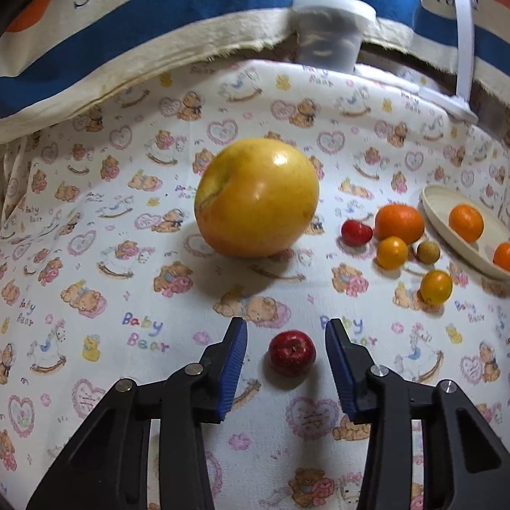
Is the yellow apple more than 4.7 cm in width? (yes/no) yes
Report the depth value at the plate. 30.0 cm
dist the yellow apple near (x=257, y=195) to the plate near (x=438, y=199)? 30.6 cm
